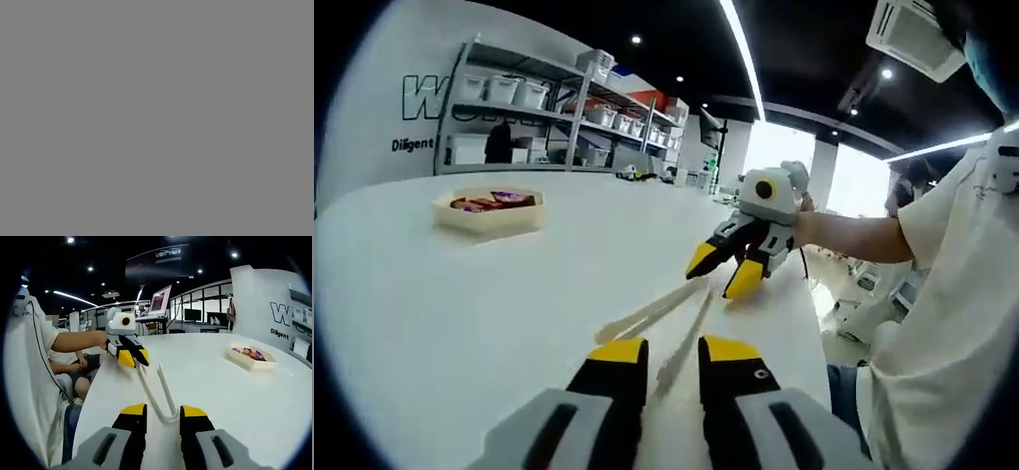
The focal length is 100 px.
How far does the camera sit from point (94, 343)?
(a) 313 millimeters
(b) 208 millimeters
(a) 313 millimeters
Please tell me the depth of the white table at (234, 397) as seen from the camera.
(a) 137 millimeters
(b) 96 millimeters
(a) 137 millimeters
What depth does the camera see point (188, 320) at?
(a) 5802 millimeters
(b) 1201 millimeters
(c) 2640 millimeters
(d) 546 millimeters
(c) 2640 millimeters
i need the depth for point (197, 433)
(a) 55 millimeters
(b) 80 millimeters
(a) 55 millimeters
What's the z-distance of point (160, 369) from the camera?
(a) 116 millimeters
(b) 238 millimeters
(b) 238 millimeters
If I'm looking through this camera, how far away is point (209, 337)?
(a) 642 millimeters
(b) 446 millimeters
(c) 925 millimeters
(a) 642 millimeters
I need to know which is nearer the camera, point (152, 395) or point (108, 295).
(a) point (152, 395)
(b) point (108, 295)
(a) point (152, 395)
